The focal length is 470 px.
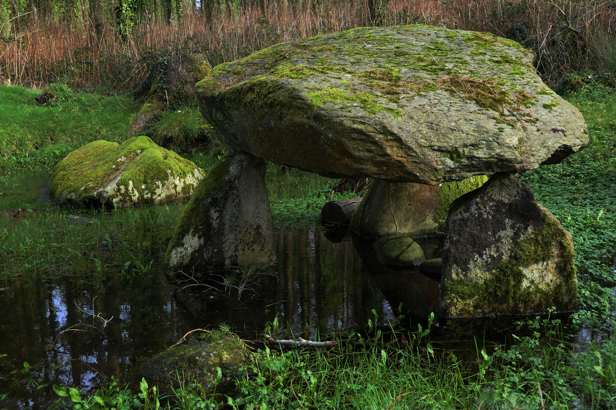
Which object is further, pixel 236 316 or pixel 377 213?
pixel 377 213

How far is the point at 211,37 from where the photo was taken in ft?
50.8

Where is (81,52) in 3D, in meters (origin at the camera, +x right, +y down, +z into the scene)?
(-8.01, -5.41, 16.55)

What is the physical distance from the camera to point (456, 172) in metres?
3.51

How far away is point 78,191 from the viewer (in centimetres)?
845

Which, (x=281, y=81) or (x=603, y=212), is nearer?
(x=281, y=81)

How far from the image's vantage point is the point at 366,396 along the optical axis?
2.51m

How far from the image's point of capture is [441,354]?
3.13 metres

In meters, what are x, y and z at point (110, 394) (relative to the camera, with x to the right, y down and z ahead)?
(-1.16, 1.12, 2.76)

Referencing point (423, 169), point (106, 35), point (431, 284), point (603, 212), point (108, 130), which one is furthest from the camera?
point (106, 35)

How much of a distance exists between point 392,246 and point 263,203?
158cm

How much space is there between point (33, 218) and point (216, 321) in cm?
477

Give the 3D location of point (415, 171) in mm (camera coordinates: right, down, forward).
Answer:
(794, -245, 3451)

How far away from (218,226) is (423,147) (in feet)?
8.05

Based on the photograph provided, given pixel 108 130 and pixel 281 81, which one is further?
pixel 108 130

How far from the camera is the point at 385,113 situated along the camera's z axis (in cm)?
345

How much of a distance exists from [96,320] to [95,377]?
0.93 metres

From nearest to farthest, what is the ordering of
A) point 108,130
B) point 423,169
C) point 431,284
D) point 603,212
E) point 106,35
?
point 423,169 < point 431,284 < point 603,212 < point 108,130 < point 106,35

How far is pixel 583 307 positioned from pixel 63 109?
1480 centimetres

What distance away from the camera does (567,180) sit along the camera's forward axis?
24.0 feet

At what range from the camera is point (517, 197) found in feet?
12.6

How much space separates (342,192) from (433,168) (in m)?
5.15

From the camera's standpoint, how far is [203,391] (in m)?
2.61
